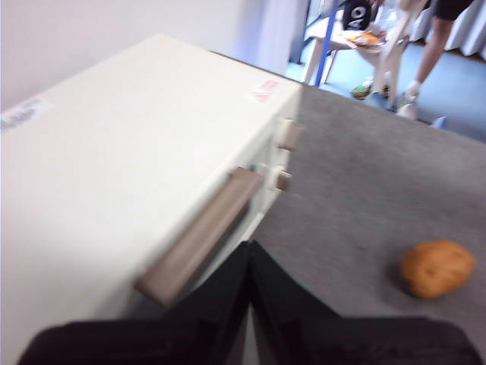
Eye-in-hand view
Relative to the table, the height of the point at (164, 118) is 8 in.
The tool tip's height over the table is 11 in.
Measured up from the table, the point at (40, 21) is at 7 in.
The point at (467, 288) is 0 in above the table.
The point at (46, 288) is 8 in above the table.
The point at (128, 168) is 8 in above the table.
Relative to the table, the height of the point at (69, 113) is 8 in.
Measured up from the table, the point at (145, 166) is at 8 in.
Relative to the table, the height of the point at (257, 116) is 8 in.
